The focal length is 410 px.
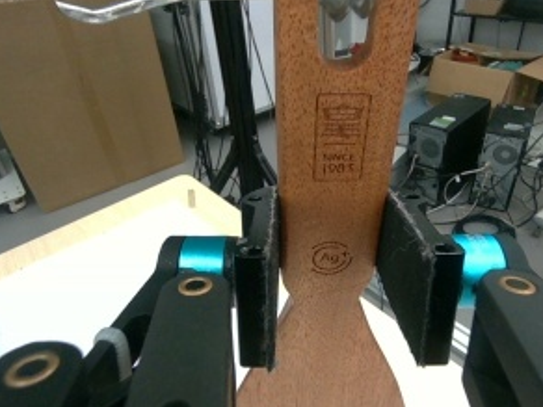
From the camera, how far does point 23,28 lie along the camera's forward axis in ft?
5.173

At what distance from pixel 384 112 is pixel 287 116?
20 mm

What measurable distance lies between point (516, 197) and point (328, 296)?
6.102ft

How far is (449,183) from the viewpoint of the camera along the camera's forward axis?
5.137 feet

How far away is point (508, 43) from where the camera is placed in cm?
251.6

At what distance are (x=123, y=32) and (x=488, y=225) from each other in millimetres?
1703

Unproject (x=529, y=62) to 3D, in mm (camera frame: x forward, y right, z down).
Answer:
(2187, 1438, -789)

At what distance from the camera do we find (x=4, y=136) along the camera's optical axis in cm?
172.5

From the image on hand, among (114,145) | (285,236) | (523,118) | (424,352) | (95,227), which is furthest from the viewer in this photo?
(114,145)

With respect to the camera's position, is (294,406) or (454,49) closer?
(294,406)

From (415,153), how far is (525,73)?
96.4cm

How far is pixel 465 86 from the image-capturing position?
88.80 inches

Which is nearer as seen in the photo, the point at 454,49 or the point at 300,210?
the point at 300,210

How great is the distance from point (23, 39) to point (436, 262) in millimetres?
1925

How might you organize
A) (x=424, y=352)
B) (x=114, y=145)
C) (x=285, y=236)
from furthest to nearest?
(x=114, y=145) > (x=285, y=236) > (x=424, y=352)

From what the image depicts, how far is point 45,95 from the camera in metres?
1.720

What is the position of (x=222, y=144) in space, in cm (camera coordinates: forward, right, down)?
(220.5, -26.4, -32.2)

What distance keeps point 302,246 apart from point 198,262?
2.7 cm

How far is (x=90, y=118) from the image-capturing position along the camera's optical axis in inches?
72.75

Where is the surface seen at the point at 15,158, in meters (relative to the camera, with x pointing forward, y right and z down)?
(1.787, -1.105, -0.193)

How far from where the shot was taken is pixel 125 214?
0.726 m

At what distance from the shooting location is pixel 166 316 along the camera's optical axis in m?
0.061

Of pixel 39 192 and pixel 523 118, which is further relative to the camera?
pixel 39 192
